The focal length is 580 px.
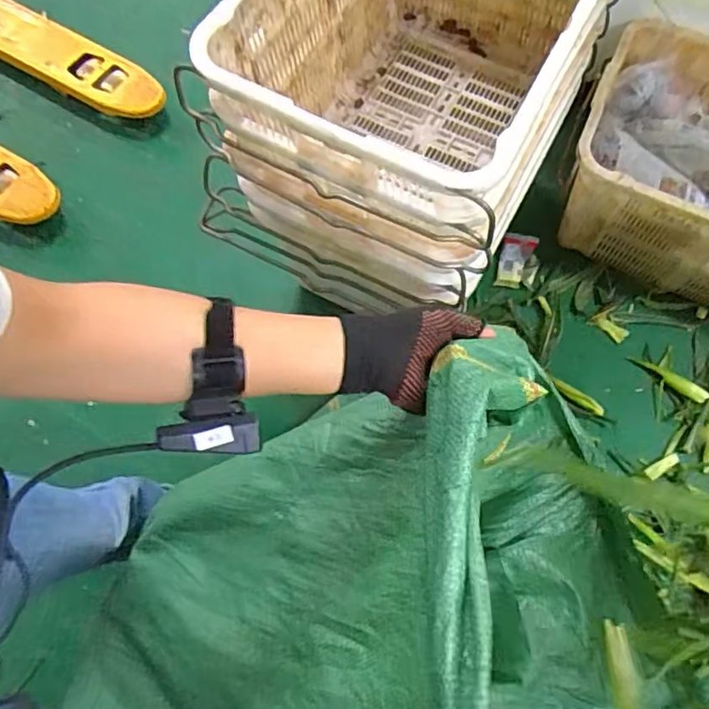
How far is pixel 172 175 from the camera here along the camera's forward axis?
1.74 m

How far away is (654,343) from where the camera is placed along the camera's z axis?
1.30 meters

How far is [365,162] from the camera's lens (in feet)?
2.56

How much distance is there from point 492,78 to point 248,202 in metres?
0.59

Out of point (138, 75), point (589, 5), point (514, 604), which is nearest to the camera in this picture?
point (514, 604)

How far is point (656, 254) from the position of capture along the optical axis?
48.05 inches

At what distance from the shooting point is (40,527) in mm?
704

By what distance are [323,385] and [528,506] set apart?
0.35 m

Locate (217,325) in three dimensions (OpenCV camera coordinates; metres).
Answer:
(-0.095, -0.022, 0.434)

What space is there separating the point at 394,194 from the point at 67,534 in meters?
0.59

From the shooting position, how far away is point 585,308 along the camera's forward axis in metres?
1.34

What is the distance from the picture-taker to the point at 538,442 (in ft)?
2.24

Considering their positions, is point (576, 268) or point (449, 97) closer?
point (449, 97)

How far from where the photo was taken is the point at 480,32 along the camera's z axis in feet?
4.03

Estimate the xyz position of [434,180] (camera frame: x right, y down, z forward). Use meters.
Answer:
(0.106, -0.224, 0.732)

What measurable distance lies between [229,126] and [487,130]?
0.55m

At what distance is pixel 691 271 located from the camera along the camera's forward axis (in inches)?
47.29

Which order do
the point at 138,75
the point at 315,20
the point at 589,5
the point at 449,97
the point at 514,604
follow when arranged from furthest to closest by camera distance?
1. the point at 138,75
2. the point at 449,97
3. the point at 315,20
4. the point at 589,5
5. the point at 514,604

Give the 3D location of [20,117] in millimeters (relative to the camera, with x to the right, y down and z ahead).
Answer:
(-985, -720, 1885)

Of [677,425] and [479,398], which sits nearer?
[479,398]

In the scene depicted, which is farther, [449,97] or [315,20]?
[449,97]

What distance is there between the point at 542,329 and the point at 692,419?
0.39 m

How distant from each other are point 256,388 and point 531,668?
1.529 ft
